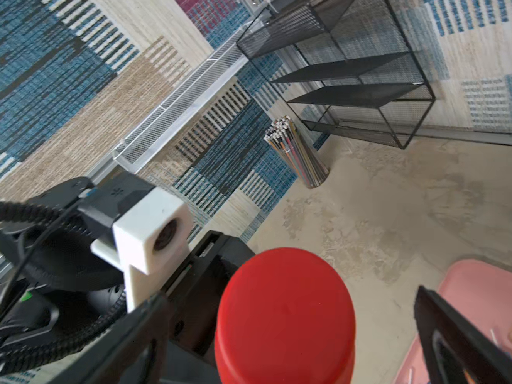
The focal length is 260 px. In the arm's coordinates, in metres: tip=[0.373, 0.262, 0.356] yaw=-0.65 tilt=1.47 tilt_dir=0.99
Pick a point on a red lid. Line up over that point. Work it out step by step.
Red lid: pixel (286, 312)
Going straight down, the gripper lands at: (338, 344)
Offset right in the image ~ -0.017 m
Offset up in the image ~ 0.011 m
Image right, in the arm's axes = (cos(yaw), sin(yaw)) = (cos(-0.65), sin(-0.65)) = (0.796, -0.605)
Image up, in the arm's axes = (-sin(yaw), cos(yaw)) = (0.605, 0.796)
Move = offset right * image right + offset up * image up = -0.017 * (0.796, -0.605) + 0.011 * (0.605, 0.796) = (-0.007, 0.019) m
Target = tip + move = (0.373, 0.262) + (-0.007, 0.019) = (0.366, 0.281) m
Length of the move = sqrt((-0.007)**2 + 0.019**2) = 0.02025 m
Lined up to begin with (within 0.02 m)? 0.02025 >= 0.02, so no
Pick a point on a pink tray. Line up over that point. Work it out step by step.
Pink tray: pixel (492, 295)
Going straight down, the gripper lands at: (338, 344)
Offset right in the image ~ 0.076 m
Offset up in the image ~ 0.142 m
Image right, in the arm's axes = (cos(yaw), sin(yaw)) = (cos(-0.65), sin(-0.65)) = (0.796, -0.605)
Image up, in the arm's axes = (-sin(yaw), cos(yaw)) = (0.605, 0.796)
Move = offset right * image right + offset up * image up = 0.076 * (0.796, -0.605) + 0.142 * (0.605, 0.796) = (0.146, 0.067) m
Target = tip + move = (0.373, 0.262) + (0.146, 0.067) = (0.519, 0.329) m
Length of the move = sqrt(0.146**2 + 0.067**2) = 0.161 m
Lined up to begin with (within 0.02 m)? 0.161 >= 0.02, so no
